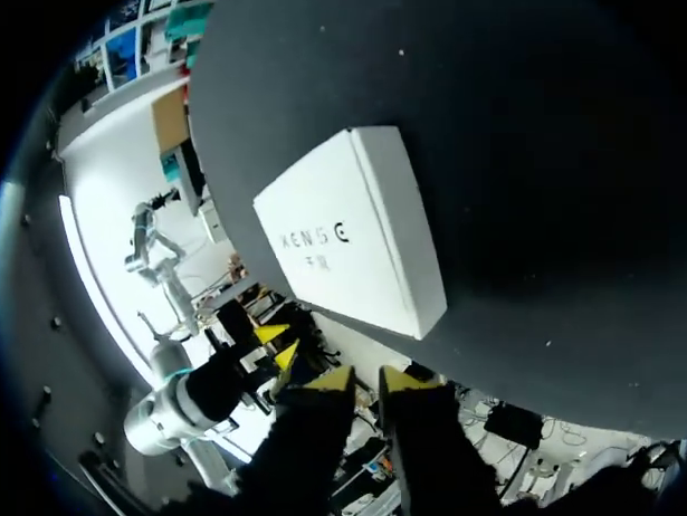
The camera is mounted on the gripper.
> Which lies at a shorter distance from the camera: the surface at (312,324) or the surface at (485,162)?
surface at (485,162)
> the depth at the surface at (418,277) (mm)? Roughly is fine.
149
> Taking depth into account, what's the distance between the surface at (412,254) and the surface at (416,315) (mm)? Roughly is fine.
42
